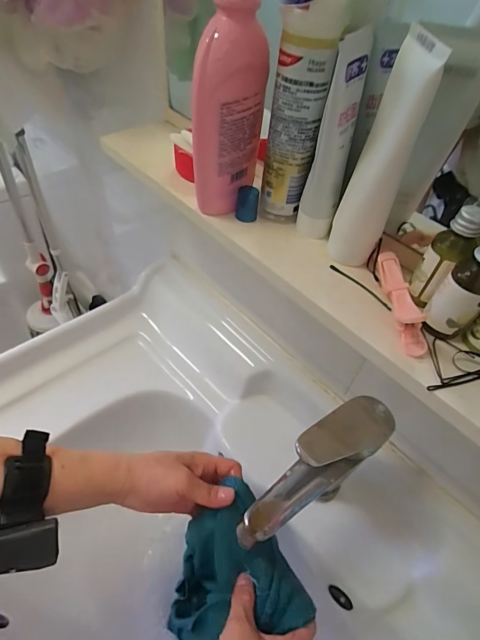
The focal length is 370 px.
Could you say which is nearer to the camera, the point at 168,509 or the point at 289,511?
the point at 289,511

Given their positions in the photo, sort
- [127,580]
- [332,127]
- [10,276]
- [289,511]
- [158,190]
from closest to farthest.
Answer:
1. [332,127]
2. [289,511]
3. [158,190]
4. [127,580]
5. [10,276]

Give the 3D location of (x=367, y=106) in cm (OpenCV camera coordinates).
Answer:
(9.5, -15.9, 27.7)

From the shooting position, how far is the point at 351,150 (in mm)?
287

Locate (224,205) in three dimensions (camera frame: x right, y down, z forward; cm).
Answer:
(-1.4, -10.3, 33.2)

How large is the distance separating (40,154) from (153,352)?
0.91m

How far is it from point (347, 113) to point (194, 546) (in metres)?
0.43

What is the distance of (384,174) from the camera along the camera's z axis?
0.26m

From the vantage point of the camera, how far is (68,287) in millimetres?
1038

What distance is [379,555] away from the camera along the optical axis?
0.42m

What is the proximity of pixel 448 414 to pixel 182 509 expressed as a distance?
0.962 ft

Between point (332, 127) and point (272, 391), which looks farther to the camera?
point (272, 391)

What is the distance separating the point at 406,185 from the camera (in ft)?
0.93

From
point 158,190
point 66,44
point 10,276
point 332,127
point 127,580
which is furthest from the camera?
point 10,276

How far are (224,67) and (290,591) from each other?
45.0 cm

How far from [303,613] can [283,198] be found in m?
0.38

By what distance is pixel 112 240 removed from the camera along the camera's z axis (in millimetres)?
1411

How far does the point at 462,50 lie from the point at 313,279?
168mm

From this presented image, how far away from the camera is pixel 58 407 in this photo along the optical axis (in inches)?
20.91

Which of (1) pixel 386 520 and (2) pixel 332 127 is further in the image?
(1) pixel 386 520

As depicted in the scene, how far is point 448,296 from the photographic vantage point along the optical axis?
0.788ft

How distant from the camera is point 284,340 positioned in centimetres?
53.2

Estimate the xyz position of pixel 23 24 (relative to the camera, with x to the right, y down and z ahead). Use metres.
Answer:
(-0.237, -0.324, 0.407)
